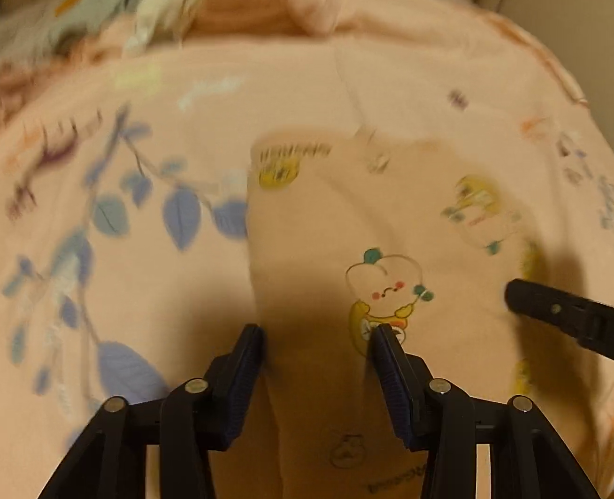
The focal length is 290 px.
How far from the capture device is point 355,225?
0.14 metres

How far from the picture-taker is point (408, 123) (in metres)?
0.22

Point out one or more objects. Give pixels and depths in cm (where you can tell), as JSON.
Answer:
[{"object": "pink bed sheet", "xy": [86, 148], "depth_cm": 18.1}, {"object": "small pink garment", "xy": [330, 227], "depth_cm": 13.7}, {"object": "wall", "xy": [602, 7]}]

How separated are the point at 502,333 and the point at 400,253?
71 mm

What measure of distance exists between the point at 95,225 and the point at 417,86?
31.3 cm

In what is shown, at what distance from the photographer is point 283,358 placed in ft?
0.37

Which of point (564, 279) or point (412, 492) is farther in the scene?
point (564, 279)

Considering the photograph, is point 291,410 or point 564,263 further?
point 564,263

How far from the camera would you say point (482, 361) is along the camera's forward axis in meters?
0.11

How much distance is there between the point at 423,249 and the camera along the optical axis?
13.4 cm

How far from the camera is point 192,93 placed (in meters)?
0.22

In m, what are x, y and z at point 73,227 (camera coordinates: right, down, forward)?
(-0.154, -0.016, 0.144)

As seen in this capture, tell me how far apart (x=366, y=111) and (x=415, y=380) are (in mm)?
214

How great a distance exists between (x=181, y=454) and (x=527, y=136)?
39.8 cm

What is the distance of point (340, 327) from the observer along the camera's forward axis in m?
0.12

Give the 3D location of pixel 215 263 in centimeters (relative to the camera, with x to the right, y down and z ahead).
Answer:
(-4.5, 0.7, 13.8)

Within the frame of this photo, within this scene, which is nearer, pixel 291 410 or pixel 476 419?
pixel 476 419

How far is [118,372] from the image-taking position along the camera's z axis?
0.11 metres
